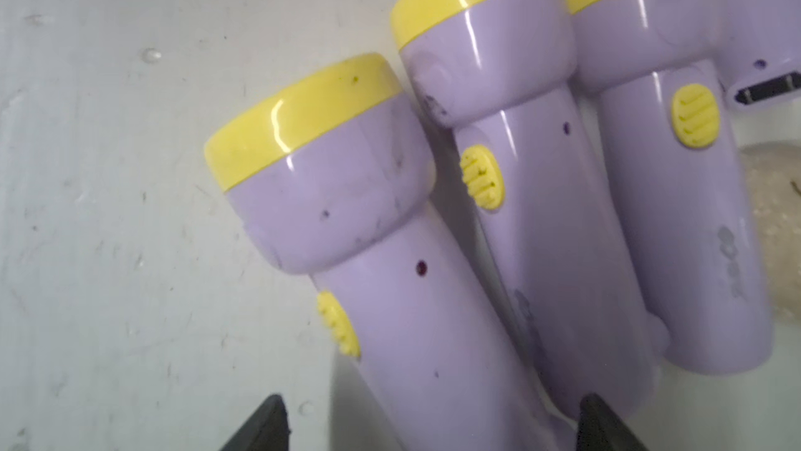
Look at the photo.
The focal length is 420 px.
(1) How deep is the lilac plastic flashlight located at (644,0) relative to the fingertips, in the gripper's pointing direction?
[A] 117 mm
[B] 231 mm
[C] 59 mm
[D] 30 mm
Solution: [C] 59 mm
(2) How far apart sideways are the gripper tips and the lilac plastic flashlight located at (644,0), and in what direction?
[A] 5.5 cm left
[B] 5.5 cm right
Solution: [B] 5.5 cm right
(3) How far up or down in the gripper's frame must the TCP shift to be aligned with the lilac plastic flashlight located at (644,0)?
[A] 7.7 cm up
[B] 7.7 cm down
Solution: [A] 7.7 cm up
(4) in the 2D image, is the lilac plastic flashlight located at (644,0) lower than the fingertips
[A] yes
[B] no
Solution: [B] no
